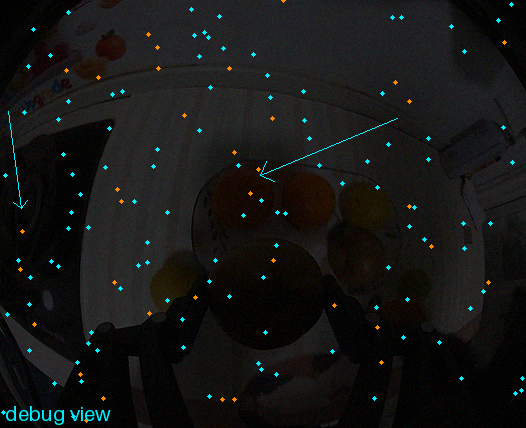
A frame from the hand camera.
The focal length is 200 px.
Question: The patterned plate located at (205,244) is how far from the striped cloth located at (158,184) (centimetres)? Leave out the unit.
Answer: 10.7

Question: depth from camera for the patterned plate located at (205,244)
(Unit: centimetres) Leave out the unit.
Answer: 20.7

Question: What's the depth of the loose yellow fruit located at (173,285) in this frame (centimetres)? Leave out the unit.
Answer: 16.5

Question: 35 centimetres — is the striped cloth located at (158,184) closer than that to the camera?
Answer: yep

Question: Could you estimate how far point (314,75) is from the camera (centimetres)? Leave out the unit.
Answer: 25.9

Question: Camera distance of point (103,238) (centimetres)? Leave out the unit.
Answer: 20.3

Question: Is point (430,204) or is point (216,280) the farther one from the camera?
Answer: point (430,204)

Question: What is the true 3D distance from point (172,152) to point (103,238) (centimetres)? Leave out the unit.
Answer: 15.0

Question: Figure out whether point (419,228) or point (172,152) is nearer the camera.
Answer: point (172,152)

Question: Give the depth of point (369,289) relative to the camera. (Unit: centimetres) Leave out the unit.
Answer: 22.3

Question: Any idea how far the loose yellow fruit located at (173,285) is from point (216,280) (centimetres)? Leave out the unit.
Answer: 9.8

